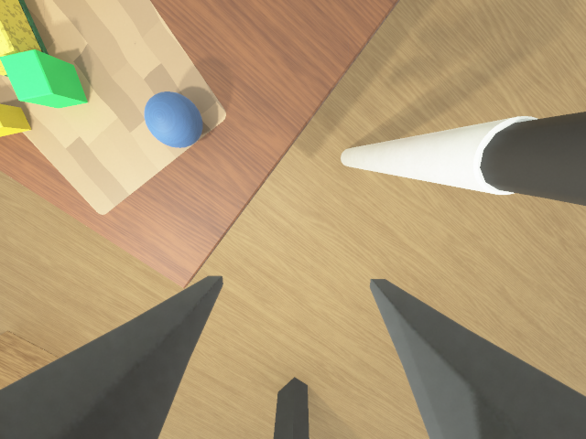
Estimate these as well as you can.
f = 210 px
The block at <43, 80> has a depth from the camera of twenty-two centimetres.
From the viewpoint of this photo, point <177, 135> is twenty-three centimetres away.
The camera sees the ball at <173, 119> at a depth of twenty-two centimetres.
The z-distance from the camera to point <339, 358> is one hundred forty-seven centimetres.
The estimated depth of point <204, 379> from the camera is one hundred fifty-six centimetres.
The camera's distance to point <472, 292> comes out to one hundred twenty-nine centimetres.
By my estimate, point <479, 120> is one hundred three centimetres from the camera.
The photo places point <26, 256> at a depth of one hundred thirty-two centimetres.
